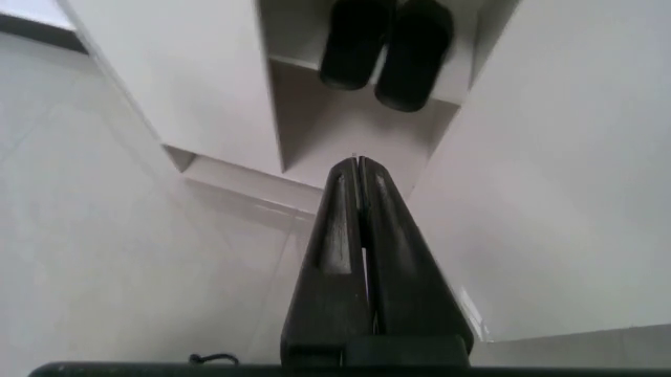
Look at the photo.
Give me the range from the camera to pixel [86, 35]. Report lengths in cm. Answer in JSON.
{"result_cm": 52.4}
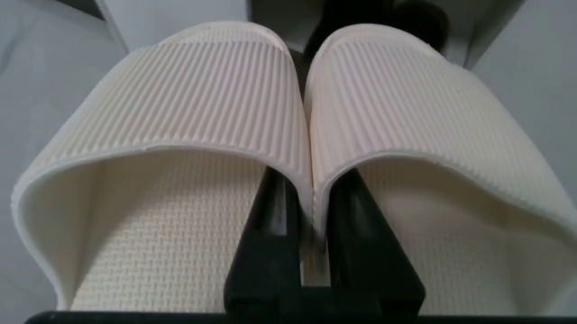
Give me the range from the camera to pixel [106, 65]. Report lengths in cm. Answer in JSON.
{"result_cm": 93.4}
